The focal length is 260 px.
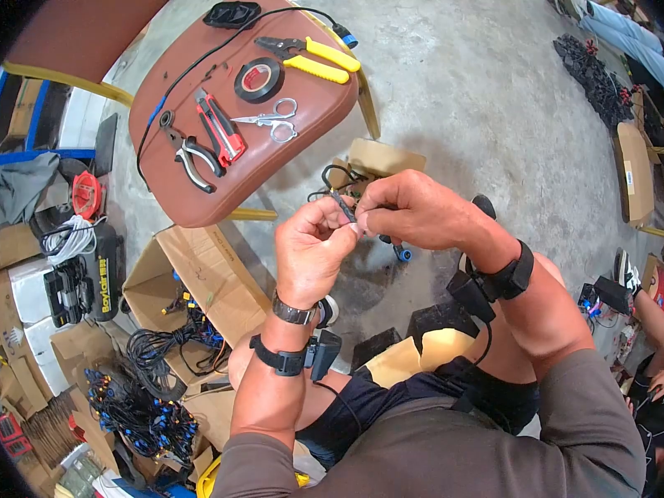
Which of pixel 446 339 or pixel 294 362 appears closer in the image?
pixel 294 362

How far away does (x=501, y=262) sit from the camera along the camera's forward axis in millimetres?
212

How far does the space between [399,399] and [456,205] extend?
38.4cm

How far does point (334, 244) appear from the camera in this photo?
25.8cm

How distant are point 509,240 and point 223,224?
2.872 ft

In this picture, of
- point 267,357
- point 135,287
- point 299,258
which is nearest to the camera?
point 299,258

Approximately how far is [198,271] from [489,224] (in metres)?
0.647

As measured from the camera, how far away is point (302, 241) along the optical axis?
255 mm

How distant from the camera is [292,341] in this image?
27.5 cm

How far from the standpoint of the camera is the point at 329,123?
0.320 meters

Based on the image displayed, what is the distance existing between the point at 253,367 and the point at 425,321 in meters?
0.553

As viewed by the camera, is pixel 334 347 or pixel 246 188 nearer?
pixel 334 347

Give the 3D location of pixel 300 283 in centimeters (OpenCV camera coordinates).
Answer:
(-3.2, 3.4, 25.5)

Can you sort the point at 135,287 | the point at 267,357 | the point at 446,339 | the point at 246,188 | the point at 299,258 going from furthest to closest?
the point at 135,287 → the point at 446,339 → the point at 246,188 → the point at 267,357 → the point at 299,258

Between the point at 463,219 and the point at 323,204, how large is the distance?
0.143 meters

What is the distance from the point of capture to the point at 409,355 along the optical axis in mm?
532

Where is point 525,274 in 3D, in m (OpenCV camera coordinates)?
(0.193, 0.025, 0.200)

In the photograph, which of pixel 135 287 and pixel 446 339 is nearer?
pixel 446 339

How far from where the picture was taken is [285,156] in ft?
1.080

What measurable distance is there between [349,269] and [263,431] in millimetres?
570

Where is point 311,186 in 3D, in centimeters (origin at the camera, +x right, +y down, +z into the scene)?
(-6.2, -19.1, 76.1)

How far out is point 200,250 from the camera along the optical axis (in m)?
0.640

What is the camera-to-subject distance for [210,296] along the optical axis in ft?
1.903
